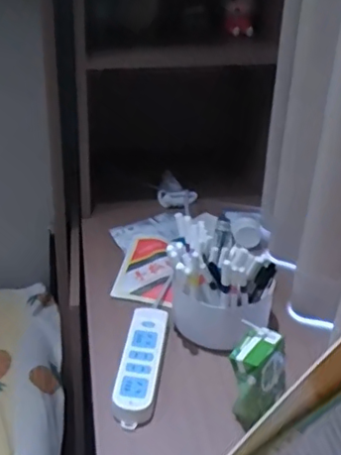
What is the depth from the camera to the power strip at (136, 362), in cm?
80.1
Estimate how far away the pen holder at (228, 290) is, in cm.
84.7
